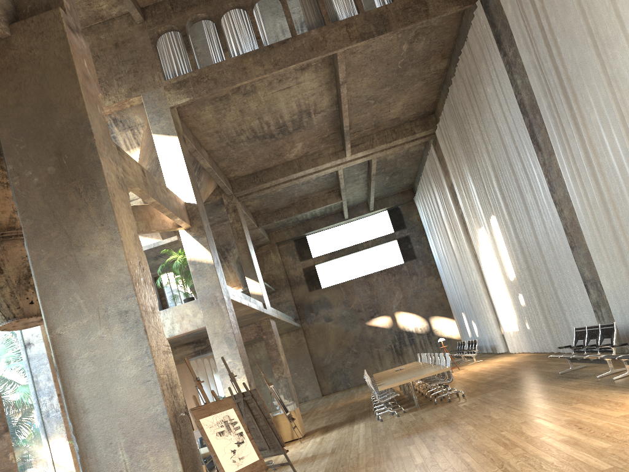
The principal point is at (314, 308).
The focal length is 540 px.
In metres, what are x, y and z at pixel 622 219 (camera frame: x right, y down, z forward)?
(5.42, -1.57, 9.49)

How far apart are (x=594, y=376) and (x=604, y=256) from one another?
7.86ft

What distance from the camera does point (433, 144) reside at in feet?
71.3

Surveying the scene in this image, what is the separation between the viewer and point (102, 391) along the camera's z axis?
5.92 meters

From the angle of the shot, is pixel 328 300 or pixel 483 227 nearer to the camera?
pixel 483 227

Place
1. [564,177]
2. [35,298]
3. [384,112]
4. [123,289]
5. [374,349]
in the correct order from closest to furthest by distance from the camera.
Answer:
[123,289], [35,298], [564,177], [384,112], [374,349]

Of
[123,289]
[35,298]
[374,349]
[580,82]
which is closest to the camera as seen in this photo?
[123,289]

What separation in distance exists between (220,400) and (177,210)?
7.15m

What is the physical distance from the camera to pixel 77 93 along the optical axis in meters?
6.24

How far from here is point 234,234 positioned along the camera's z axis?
67.4 feet

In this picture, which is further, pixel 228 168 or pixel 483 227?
pixel 228 168

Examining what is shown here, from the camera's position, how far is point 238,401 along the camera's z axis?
7925 mm

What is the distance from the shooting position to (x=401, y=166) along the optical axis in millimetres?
25218

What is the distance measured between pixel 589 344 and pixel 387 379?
501cm

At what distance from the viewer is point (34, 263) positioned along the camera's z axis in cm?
612

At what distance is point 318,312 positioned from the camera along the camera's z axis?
29.6 metres

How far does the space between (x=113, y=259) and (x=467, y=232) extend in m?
17.0

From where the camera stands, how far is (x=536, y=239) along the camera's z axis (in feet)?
44.5

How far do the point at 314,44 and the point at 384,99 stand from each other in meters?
5.22

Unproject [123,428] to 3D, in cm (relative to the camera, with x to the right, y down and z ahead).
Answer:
(-207, 129, 587)

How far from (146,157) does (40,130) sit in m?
9.08

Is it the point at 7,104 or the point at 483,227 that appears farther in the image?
the point at 483,227

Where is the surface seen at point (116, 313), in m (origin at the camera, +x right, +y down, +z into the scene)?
(-2.19, 0.05, 5.98)
